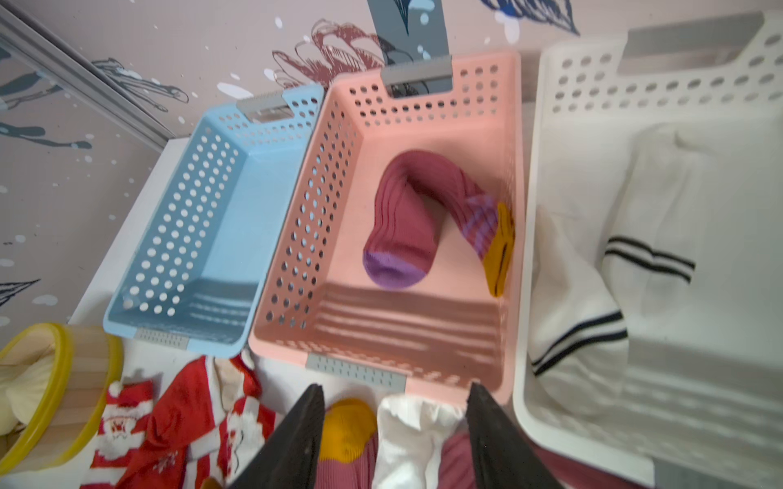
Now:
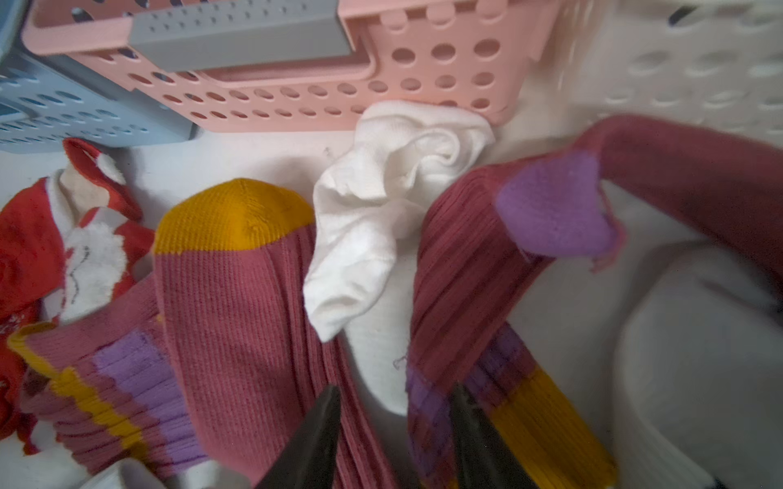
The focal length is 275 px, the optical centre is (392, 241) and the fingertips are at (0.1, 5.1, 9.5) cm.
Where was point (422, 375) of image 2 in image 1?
out of view
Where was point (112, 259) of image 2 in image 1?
[257, 443]
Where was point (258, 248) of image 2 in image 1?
[349, 462]
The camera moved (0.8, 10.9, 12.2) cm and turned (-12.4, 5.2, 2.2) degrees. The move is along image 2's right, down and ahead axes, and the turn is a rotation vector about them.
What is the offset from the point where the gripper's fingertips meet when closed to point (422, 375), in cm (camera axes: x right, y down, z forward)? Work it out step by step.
In image 1: out of view, so can't triangulate
Depth ≈ 10.2 cm
Right of the camera ≈ 1.1 cm
Down from the camera ≈ 4.7 cm
Offset = (right, down, depth) − fingertips = (1.1, 4.7, 10.2) − (0.1, 5.1, 9.5) = (1.0, -0.4, 0.7) cm
Between the fingers? maybe
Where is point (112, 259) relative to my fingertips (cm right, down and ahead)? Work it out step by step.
In image 1: (257, 443)
Lens distortion: small
Corrected for the turn = (257, 443) rotated by (12.4, -5.2, -2.2) degrees = (250, 374)
Shift in x = 250 − 112 = 138 px
Pixels from centre = 250 − 392 = -142 px
Depth = (focal length × move right − pixels from centre × move ahead) / shift = (275 × 0.8 − (-142) × 12.2) / 138 = (220 − (-1732.4)) / 138 = 1952.4 / 138 = 14.1 cm
Right of the camera = (x − centre x) × depth / focal length = (112 − 392) × 14.1 / 275 = -14.4 cm
Down from the camera = (y − centre y) × depth / focal length = (259 − 241) × 14.1 / 275 = 0.9 cm
Offset = (right, down, depth) − fingertips = (-14.4, 0.9, 14.1) − (0.1, 5.1, 9.5) = (-14.5, -4.2, 4.6) cm
Between the fingers? no
